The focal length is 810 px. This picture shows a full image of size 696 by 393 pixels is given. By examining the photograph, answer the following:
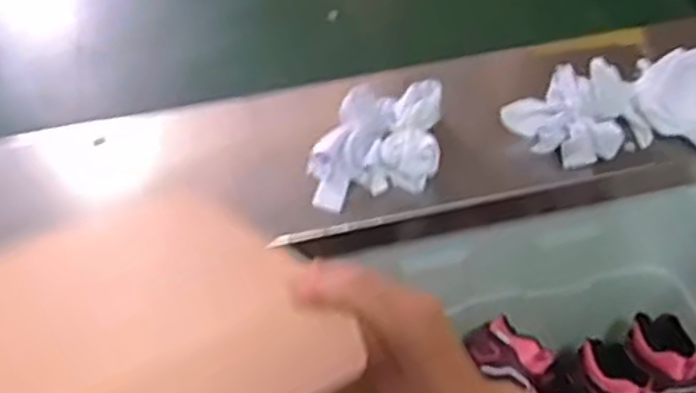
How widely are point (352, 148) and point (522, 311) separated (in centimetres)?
36.1

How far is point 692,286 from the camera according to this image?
995mm

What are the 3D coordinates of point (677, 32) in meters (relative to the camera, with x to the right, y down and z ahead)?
(0.457, -0.224, 1.134)

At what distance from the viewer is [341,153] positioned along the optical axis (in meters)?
0.866

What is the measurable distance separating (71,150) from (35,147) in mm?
40

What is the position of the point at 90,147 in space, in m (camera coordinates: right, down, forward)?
(-0.305, -0.056, 0.973)

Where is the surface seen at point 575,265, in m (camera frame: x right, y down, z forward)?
(0.288, 0.088, 1.017)

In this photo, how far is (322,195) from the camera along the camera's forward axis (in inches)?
34.91

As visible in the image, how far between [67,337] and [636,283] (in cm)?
73.2

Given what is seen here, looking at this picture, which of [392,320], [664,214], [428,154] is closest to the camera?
[392,320]

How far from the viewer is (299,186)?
3.321ft

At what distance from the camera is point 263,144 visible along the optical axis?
0.998 meters

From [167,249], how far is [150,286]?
0.060 metres

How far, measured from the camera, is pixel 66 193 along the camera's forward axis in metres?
0.973

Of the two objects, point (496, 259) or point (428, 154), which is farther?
point (496, 259)

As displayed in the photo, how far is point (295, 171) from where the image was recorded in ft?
3.300

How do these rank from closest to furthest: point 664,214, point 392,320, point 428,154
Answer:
point 392,320
point 428,154
point 664,214

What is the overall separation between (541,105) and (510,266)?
223 millimetres

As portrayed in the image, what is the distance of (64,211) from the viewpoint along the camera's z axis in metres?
0.973

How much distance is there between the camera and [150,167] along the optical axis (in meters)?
0.990

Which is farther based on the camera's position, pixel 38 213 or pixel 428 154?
pixel 38 213

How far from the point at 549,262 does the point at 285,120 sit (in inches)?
14.75

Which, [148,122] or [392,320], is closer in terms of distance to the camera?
[392,320]
